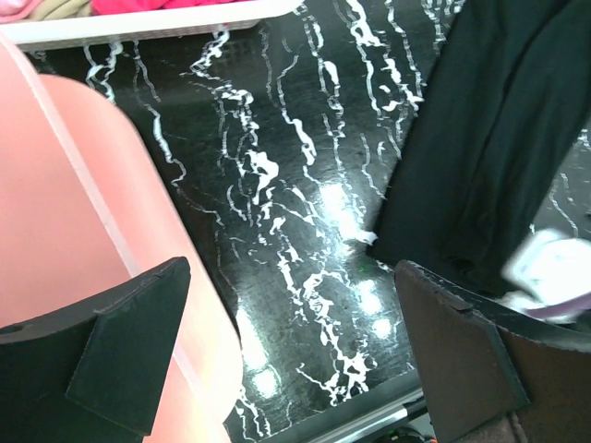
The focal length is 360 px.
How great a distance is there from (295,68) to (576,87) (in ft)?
1.149

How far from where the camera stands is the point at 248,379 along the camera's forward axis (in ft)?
1.331

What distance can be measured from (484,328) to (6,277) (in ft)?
0.713

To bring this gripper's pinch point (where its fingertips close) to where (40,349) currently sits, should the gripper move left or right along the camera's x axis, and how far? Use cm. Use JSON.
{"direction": "left", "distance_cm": 4.4}

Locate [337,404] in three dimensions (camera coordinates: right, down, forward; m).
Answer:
(0.048, 0.214, 0.426)

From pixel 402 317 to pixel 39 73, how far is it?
46.8cm

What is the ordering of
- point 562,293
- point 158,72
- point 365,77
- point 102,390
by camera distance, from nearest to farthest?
point 102,390 < point 562,293 < point 158,72 < point 365,77

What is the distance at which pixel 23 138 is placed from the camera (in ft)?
0.599

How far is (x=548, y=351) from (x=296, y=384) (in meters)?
0.390

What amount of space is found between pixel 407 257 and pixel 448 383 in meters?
0.333

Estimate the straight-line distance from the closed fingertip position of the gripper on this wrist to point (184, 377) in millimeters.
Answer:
103

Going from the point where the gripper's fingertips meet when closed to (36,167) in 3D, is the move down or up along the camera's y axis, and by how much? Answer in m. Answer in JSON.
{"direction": "up", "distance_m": 0.049}

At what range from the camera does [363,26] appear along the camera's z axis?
0.399 m

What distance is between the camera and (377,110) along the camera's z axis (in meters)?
0.408

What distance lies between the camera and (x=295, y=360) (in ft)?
1.353

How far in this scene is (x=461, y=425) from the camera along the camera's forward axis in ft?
0.306

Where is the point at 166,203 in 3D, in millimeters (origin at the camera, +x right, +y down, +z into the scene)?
(-128, -21, 353)

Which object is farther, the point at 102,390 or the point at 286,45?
the point at 286,45

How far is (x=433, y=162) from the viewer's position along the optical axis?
1.372 feet

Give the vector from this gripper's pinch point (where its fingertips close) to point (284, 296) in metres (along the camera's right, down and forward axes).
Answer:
(-0.012, 0.062, 0.256)

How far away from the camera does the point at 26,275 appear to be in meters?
0.185

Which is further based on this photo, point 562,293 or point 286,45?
point 286,45

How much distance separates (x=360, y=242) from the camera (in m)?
0.415

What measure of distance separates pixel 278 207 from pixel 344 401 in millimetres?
243

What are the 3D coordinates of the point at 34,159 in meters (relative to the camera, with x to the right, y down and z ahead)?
(-0.135, -0.034, 0.184)

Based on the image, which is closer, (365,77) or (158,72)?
(158,72)

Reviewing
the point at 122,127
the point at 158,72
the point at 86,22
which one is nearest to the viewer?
the point at 86,22
